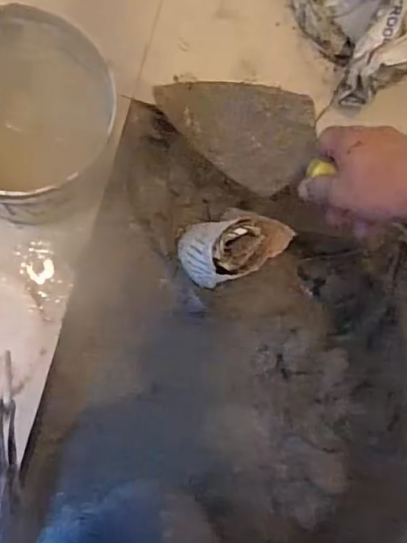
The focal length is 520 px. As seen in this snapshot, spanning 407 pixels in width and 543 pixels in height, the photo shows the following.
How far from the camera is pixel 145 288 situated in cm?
67.7

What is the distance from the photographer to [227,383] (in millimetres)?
696

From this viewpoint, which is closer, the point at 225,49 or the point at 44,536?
the point at 44,536

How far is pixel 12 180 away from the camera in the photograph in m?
0.512

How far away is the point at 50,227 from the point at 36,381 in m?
0.181

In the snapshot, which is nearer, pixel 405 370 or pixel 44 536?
pixel 44 536

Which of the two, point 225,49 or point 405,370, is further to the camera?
point 405,370

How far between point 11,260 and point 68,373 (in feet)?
0.521

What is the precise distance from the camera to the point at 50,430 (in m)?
0.636

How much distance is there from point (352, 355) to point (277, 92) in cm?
34.6

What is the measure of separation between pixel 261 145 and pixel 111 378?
1.130 feet

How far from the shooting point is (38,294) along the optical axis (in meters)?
0.609

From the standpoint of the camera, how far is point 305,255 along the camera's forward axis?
69.0cm

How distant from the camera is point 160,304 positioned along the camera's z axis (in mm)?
684

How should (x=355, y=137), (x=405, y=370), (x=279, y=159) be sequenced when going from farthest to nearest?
(x=405, y=370), (x=279, y=159), (x=355, y=137)

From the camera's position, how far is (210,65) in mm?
665

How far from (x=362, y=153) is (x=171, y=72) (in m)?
0.328

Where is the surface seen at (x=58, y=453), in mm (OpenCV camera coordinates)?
(-178, 219, 637)

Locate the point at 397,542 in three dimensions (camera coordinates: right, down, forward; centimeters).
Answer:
(24.8, 35.0, 75.0)

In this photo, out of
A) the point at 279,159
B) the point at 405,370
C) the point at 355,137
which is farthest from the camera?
the point at 405,370

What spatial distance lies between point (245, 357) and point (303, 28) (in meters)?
0.438

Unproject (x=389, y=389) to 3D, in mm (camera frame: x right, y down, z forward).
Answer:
(239, 151, 734)

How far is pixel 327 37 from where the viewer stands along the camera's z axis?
0.688 meters
